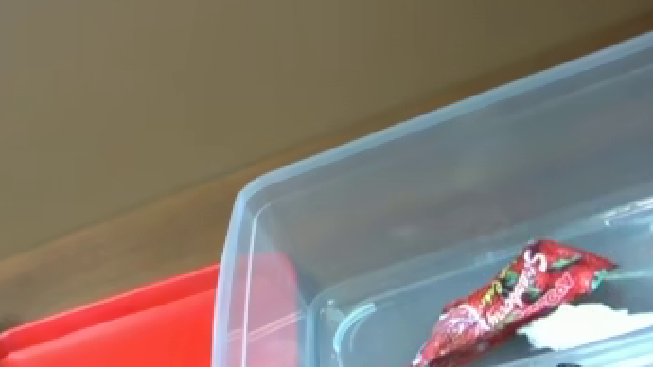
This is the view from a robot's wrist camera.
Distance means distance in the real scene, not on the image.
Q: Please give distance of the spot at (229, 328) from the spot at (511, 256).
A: roughly 19.4 centimetres
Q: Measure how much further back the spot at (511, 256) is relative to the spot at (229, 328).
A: roughly 12.4 centimetres
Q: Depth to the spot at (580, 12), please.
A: roughly 59.2 centimetres
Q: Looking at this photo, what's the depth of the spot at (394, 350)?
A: roughly 34.9 centimetres
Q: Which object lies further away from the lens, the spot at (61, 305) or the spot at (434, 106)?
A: the spot at (434, 106)
